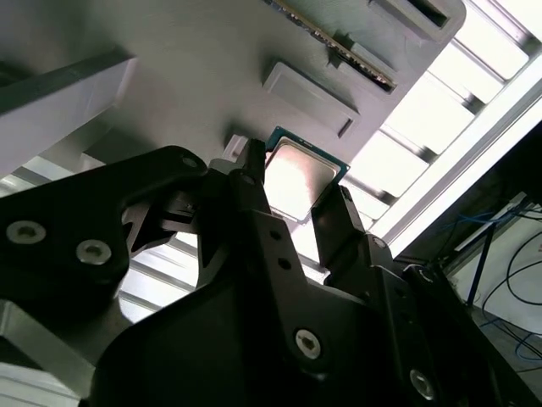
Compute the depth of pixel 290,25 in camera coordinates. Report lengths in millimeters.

It's 176 mm away.

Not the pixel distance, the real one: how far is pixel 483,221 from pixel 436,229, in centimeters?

Roughly 30.6 cm.

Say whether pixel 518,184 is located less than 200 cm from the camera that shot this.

Yes.

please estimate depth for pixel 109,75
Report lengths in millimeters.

That's 166 mm.

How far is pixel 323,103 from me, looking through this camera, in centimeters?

Approximately 18.8 cm.

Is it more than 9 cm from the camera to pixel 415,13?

Yes.

